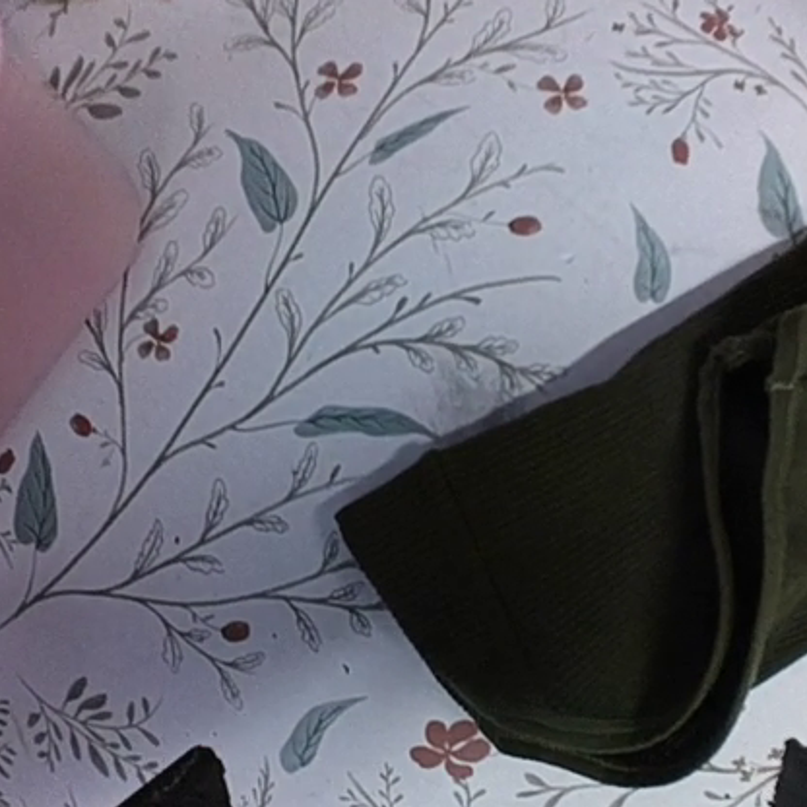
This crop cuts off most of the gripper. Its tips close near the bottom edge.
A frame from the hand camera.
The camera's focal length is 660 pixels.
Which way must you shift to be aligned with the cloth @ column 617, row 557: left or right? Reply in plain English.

In the photo, the cloth @ column 617, row 557 is found to the right of the gripper.

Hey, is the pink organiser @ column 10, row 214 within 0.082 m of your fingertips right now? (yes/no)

No

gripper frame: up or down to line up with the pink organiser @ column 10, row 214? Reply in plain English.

For pointing at the pink organiser @ column 10, row 214, the required vertical shift in the gripper frame is up.

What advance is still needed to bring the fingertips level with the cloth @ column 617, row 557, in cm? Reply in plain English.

In the pointing direction, the distance still to close between the jaws and the cloth @ column 617, row 557 is 6.2 cm.

